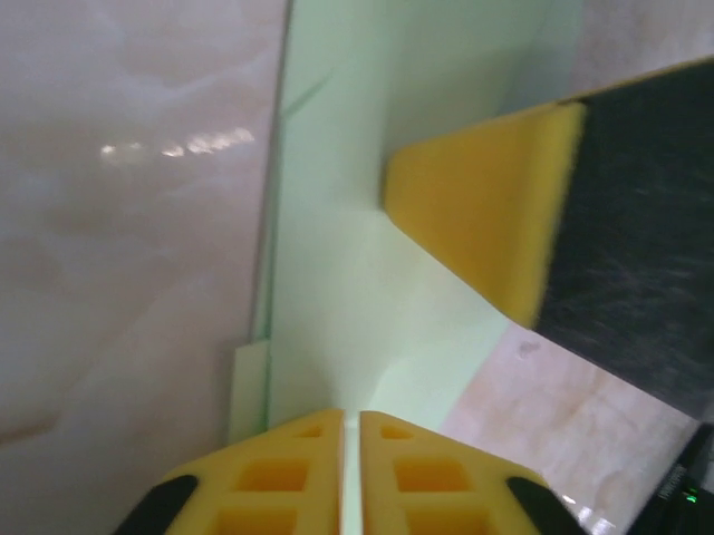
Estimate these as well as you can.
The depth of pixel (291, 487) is 7.3 cm.
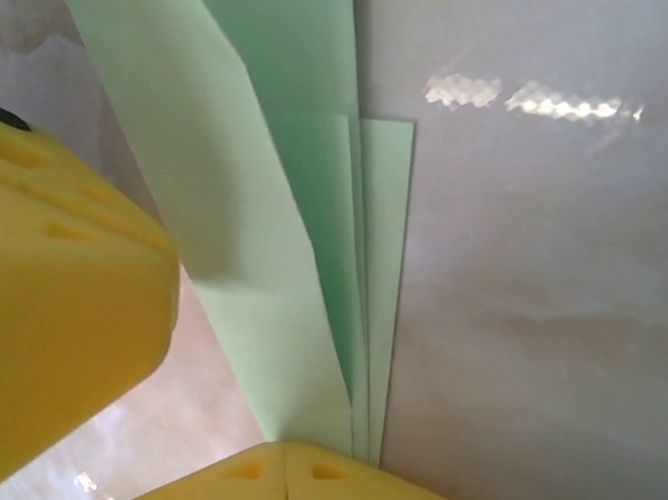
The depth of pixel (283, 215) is 7.9 cm.
